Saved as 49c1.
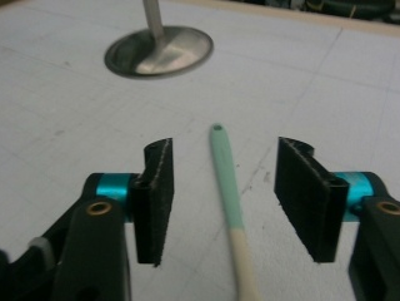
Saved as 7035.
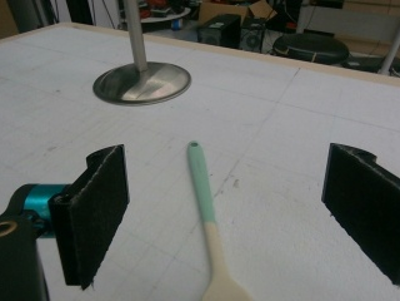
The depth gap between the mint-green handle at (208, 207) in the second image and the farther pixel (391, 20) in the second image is 55.0 in.
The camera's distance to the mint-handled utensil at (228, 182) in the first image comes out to 8.2 in.
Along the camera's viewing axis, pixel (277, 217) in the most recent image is 8.7 in out.
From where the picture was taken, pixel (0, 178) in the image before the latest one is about 8.9 in away.
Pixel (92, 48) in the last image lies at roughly 21.4 in from the camera.
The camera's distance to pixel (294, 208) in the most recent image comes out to 8.9 in.
